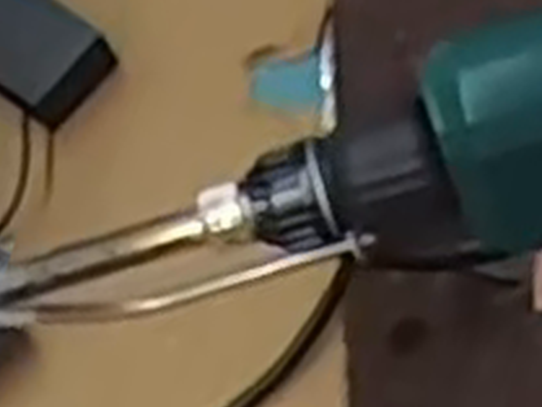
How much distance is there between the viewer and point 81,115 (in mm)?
475

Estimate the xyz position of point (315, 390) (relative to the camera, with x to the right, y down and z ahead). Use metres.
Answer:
(0.011, 0.048, 0.429)

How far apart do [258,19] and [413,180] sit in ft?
0.612

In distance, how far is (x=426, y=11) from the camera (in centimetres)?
125.5

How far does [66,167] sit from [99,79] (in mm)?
26

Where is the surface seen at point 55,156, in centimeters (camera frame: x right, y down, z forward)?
(-5.9, -1.3, 47.3)

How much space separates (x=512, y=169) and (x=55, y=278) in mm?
89

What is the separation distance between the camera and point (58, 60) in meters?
0.467

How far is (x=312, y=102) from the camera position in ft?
1.522

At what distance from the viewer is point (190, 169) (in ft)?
1.519

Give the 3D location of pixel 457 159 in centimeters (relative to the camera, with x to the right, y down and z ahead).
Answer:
(3.3, -0.8, 29.3)

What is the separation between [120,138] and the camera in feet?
1.549

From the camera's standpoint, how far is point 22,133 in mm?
474

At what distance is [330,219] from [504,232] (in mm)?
33

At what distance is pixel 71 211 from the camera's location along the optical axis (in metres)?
0.467

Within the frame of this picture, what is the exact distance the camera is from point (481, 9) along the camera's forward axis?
1.259 metres
